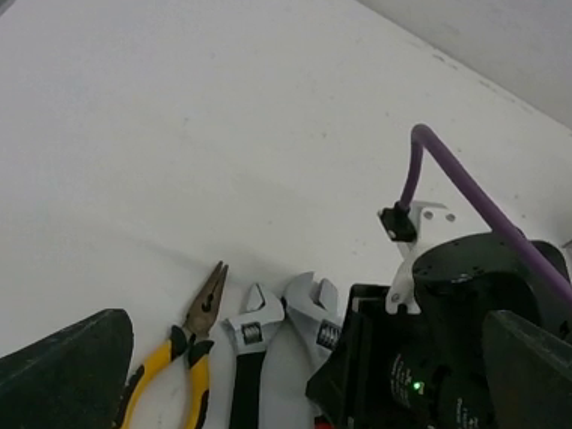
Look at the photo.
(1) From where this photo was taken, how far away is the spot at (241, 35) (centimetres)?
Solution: 63.1 centimetres.
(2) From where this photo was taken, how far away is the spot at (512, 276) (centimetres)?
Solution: 24.4 centimetres.
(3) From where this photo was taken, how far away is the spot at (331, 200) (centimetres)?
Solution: 56.3 centimetres.
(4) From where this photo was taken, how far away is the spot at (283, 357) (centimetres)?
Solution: 46.2 centimetres.
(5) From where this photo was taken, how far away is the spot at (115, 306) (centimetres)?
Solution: 43.2 centimetres.
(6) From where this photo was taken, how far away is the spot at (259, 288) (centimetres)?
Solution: 47.9 centimetres.
